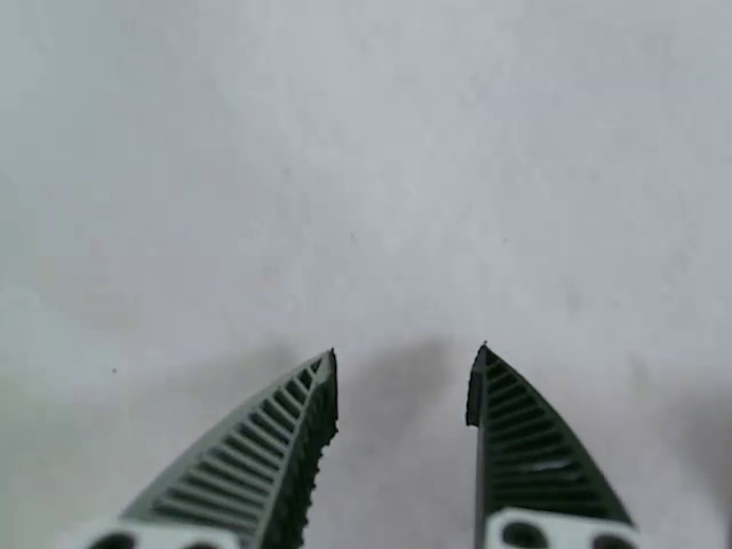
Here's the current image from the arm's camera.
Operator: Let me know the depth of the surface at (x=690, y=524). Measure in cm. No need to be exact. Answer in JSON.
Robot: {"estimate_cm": 14}
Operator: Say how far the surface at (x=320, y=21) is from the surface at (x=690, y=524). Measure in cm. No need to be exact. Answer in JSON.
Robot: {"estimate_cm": 17}
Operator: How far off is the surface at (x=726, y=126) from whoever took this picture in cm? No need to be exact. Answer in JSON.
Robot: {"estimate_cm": 14}
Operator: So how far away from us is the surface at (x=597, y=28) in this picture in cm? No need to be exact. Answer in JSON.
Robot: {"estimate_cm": 14}
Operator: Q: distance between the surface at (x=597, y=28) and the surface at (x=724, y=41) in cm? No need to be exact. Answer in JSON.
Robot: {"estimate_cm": 4}
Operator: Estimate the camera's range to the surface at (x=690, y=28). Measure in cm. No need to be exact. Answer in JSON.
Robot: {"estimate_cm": 14}
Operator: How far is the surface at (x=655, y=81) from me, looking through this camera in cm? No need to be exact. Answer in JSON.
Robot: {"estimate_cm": 14}
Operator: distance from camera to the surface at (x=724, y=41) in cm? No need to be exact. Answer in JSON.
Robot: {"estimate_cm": 14}
